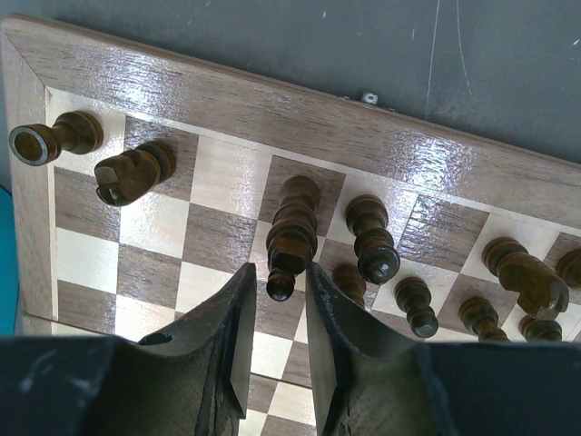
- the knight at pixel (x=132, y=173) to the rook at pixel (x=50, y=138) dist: 3 centimetres
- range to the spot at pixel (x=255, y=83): 13 centimetres
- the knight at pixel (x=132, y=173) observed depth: 12 centimetres
